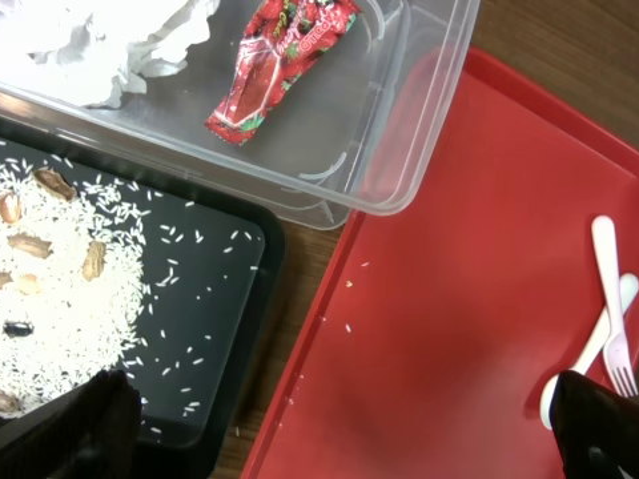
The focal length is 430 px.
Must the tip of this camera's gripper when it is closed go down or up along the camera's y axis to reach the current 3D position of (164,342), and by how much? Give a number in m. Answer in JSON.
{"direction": "down", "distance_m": 0.035}

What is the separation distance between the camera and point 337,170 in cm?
31.3

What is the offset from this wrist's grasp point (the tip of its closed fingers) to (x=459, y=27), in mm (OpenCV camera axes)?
(71, -149, 133)

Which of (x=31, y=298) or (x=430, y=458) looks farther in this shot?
(x=430, y=458)

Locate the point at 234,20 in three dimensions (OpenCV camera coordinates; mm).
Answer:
(-57, -149, 298)

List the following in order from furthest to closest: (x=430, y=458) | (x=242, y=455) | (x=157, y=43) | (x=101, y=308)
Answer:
1. (x=430, y=458)
2. (x=242, y=455)
3. (x=101, y=308)
4. (x=157, y=43)

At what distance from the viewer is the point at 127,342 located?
290 mm

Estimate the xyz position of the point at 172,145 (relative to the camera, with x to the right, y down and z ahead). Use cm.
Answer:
(-9.1, -5.9, 27.5)

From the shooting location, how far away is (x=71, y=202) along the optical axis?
281 mm

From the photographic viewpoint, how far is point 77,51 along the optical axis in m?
0.26

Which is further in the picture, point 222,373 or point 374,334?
point 374,334

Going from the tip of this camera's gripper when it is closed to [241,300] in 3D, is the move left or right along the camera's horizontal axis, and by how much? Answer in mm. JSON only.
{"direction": "left", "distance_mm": 59}

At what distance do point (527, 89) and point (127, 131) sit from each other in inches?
11.65

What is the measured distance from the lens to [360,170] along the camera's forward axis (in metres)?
0.31

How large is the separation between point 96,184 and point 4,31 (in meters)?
0.10

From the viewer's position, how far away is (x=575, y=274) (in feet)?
1.19

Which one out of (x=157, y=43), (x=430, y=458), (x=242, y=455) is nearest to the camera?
(x=157, y=43)

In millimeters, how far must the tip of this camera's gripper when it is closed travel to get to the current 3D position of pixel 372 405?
253

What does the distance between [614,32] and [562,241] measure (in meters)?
0.20

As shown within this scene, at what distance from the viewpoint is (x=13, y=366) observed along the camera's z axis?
275mm

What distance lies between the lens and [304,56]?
11.50 inches

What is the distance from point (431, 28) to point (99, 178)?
0.842ft

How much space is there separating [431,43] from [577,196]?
184 mm

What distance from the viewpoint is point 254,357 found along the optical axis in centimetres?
30.8

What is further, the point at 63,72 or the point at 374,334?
the point at 374,334

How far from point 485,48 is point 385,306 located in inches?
8.82

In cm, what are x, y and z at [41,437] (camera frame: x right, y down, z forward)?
(-4.3, 3.1, 7.0)
